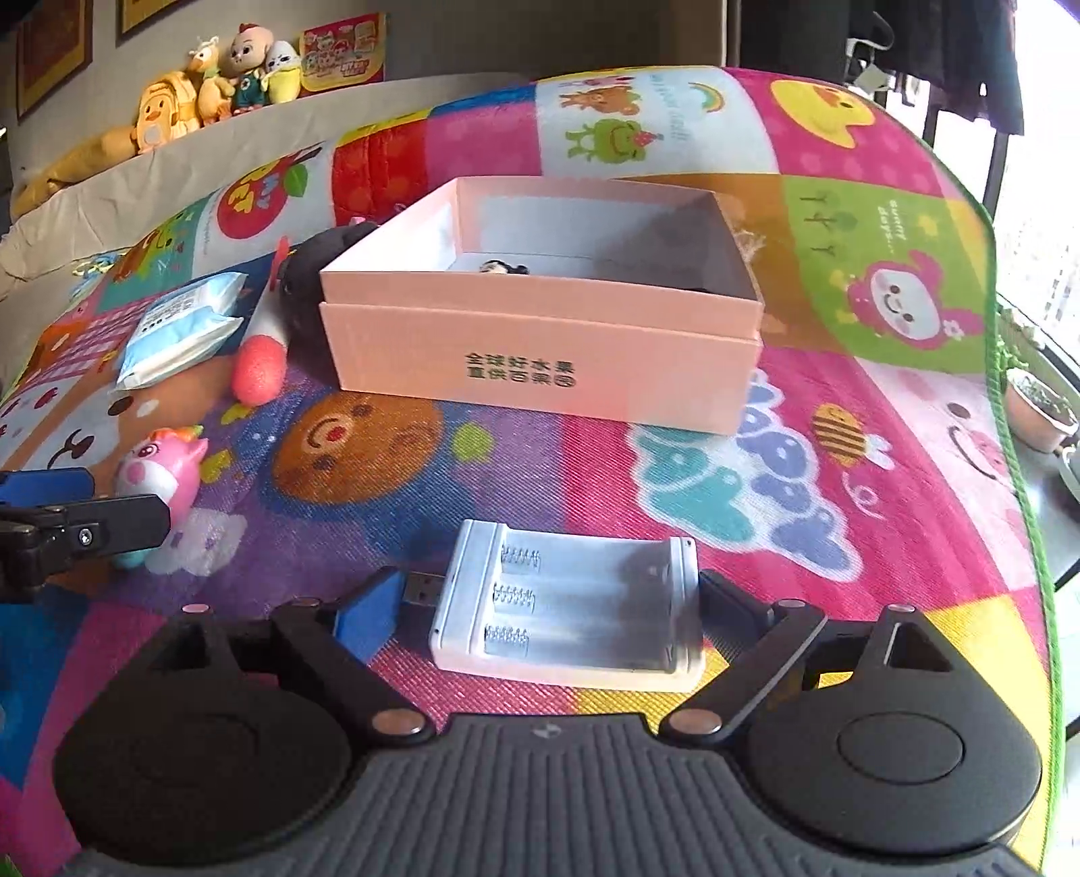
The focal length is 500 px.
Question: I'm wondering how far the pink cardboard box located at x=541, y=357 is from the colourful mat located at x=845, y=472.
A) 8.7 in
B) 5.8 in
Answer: B

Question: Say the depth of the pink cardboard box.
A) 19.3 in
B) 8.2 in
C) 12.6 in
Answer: B

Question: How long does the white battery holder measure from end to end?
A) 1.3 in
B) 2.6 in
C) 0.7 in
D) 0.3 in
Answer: B

